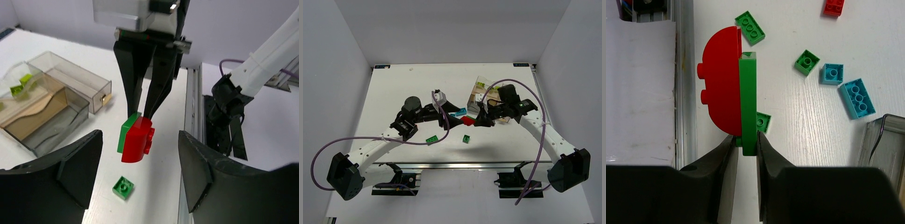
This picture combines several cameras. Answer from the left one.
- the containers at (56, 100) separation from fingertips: 367 millimeters
